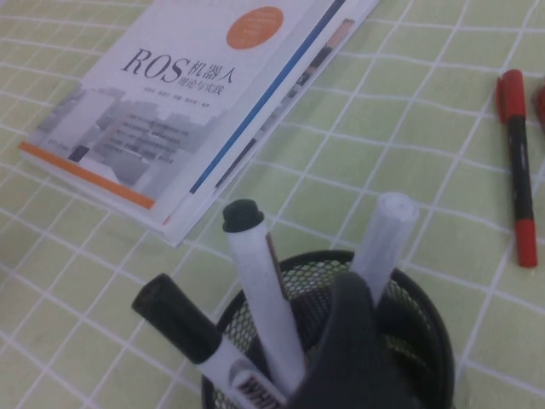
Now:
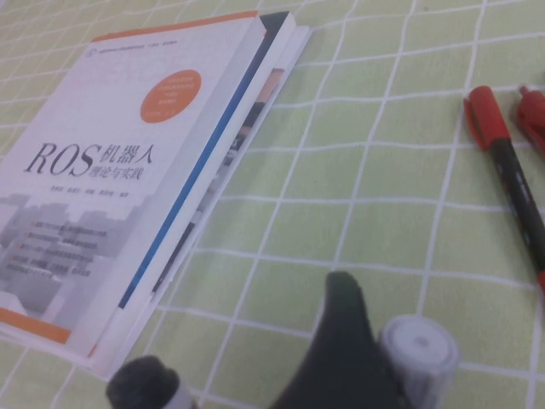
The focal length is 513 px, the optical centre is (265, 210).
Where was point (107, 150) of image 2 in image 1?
[195, 65]
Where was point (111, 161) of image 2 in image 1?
[197, 75]
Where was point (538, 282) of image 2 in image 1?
[514, 228]
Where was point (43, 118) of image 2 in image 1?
[139, 26]
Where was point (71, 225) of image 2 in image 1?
[160, 122]
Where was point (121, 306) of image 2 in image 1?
[191, 192]
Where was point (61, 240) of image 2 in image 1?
[151, 132]
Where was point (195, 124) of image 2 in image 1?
[272, 57]
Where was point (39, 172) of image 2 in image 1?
[135, 73]
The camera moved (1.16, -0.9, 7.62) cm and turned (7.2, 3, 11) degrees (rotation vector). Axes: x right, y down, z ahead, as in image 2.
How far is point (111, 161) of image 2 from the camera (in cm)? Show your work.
Same point in image 1: (197, 75)
Lens distortion: small
With the camera's turn undone = (197, 75) rotated by (-7.2, -3, -11) degrees = (153, 158)
Parallax in x = 153 - 111 = 42 px
Pixels from centre = 153 - 265 = -112 px
Depth = (focal length × move right - pixels from centre × move ahead) / parallax = (513 × 1.16 - (-112) × 7.62) / 42 = (595.08 - (-853.44)) / 42 = 1448.52 / 42 = 34.5 cm
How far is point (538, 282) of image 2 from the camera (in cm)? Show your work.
Same point in image 1: (514, 228)
Lens distortion: small
With the camera's turn undone = (514, 228) rotated by (-7.2, -3, -11) degrees = (488, 247)
Parallax in x = 488 - 538 = -50 px
Pixels from centre = 488 - 265 = 223 px
Depth = (focal length × move right - pixels from centre × move ahead) / parallax = (513 × 1.16 - 223 × 7.62) / (-50) = (595.08 - 1699.26) / (-50) = -1104.18 / (-50) = 22.1 cm
